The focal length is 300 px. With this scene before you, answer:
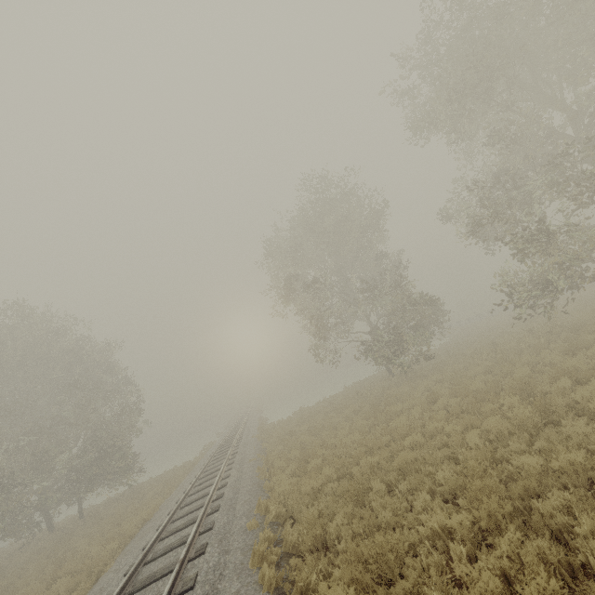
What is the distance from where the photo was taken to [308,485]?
9.01 metres

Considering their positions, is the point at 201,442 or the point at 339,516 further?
the point at 201,442

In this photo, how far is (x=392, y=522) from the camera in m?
6.04

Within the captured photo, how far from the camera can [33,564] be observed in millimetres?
14820

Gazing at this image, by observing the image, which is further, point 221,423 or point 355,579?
point 221,423

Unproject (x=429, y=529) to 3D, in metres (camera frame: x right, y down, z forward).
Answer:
(2.46, 4.30, 5.52)

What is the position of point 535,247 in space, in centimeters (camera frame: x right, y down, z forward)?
(1029, -215, 1284)

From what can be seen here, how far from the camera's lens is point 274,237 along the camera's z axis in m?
26.7

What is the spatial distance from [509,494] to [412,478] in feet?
7.52

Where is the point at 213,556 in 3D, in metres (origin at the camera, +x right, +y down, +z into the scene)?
(-2.03, 6.24, 7.17)

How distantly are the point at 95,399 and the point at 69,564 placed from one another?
11.3 meters

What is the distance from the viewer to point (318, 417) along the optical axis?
21328 mm

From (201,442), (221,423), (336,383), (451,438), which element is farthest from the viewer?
(221,423)

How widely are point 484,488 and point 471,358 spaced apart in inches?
513

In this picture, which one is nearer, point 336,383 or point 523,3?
point 523,3

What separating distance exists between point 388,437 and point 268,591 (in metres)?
6.66

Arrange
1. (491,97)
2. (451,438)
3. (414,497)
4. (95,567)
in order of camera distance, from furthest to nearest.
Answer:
(491,97) > (95,567) > (451,438) > (414,497)

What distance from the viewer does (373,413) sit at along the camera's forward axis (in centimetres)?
1508

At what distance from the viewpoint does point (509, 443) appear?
287 inches

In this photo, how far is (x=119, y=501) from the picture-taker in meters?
20.3

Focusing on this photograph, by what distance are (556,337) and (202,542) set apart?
16969 millimetres
